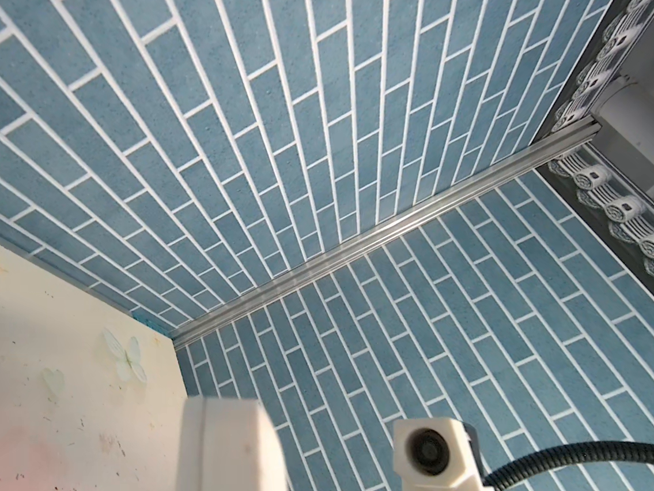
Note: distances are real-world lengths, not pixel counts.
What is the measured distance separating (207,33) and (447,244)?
641 millimetres

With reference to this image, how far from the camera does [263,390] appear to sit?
31.05 inches

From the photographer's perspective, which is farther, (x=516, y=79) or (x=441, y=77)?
(x=516, y=79)

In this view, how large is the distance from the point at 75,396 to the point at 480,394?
675 millimetres

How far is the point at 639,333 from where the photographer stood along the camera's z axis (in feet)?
2.561

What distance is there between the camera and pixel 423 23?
51.8cm

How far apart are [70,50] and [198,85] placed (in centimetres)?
12.8

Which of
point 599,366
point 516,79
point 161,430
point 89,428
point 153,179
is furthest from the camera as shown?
point 599,366

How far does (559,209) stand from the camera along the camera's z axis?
0.888 m

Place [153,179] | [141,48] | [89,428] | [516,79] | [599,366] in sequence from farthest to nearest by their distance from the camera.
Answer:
[599,366] > [516,79] > [153,179] > [89,428] > [141,48]

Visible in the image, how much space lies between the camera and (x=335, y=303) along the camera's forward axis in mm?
851

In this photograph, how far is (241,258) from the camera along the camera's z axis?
0.729 metres

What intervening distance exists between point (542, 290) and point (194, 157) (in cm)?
67.5

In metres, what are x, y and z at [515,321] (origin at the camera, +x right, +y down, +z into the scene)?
(0.329, 0.137, 0.804)

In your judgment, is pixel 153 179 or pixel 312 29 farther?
pixel 153 179

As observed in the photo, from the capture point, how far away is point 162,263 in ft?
2.034

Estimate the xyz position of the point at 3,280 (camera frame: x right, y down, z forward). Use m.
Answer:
(-0.360, 0.033, 0.361)

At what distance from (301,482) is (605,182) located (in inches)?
31.05

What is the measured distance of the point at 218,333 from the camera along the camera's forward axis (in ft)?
2.788

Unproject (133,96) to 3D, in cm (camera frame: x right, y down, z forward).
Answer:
(-20.2, -14.5, 38.3)

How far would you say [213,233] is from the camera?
62.6cm

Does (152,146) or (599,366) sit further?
(599,366)

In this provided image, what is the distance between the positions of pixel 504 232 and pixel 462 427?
717 millimetres
